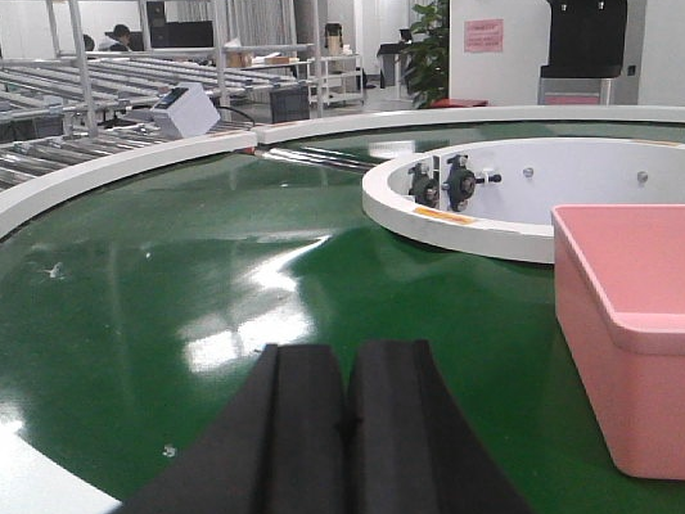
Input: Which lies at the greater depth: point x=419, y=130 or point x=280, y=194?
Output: point x=419, y=130
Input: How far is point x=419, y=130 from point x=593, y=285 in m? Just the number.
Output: 1.219
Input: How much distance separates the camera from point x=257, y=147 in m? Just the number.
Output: 1.405
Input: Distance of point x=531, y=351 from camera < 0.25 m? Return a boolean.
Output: False
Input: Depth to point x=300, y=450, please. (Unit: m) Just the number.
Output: 0.090
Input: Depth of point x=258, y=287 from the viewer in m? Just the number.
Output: 0.641
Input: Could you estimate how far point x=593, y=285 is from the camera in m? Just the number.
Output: 0.391
